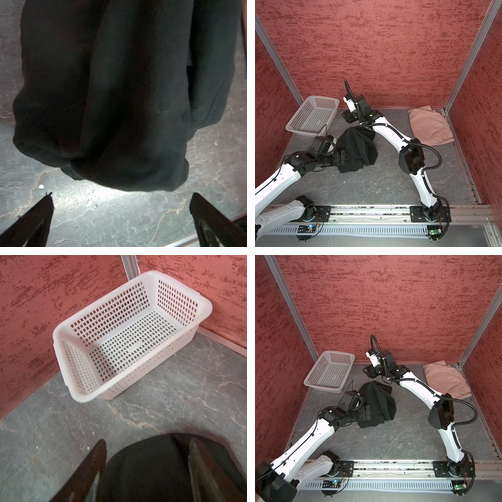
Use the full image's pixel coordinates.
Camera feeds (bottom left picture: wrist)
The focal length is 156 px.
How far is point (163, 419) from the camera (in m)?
0.34
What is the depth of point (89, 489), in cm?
7.0
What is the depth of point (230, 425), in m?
0.30
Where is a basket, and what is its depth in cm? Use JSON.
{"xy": [82, 399], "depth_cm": 28.4}
